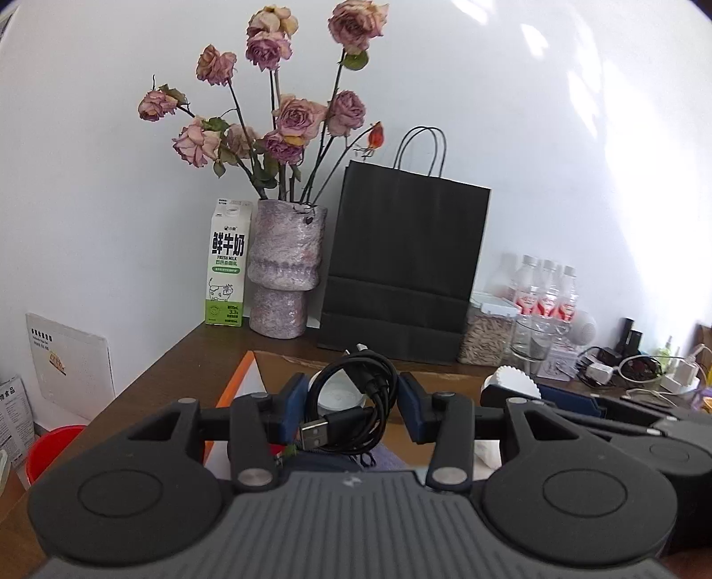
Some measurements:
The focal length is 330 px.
The point at 293,318 sits 23.3 inches from the camera.
The range from the camera to the point at 433,71 is 21.9 inches.
The point at 271,335 lies at a distance from the point at 537,185 of about 24.9 inches.
Measured point to point, the point at 333,217 and the point at 433,71 are 14.9 inches apart.
The scene depth at the point at 333,217 is 24.1 inches.
The point at 271,335 lies at roughly 23.0 inches from the camera.
